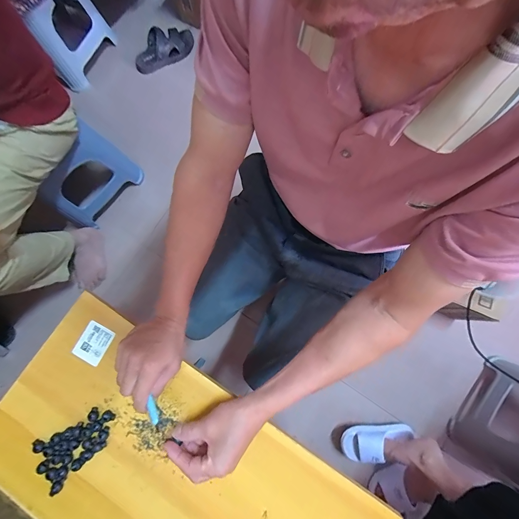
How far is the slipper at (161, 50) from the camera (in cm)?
109.6
